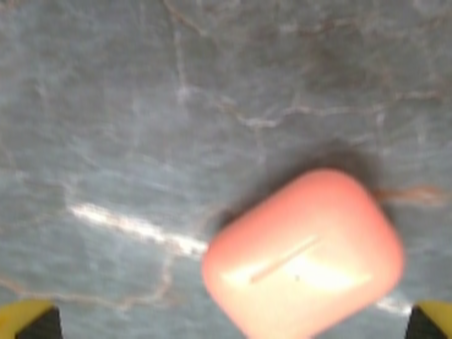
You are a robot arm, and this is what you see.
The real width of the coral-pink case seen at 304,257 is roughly 5.8 cm.
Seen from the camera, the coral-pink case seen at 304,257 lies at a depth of 14.0 cm.
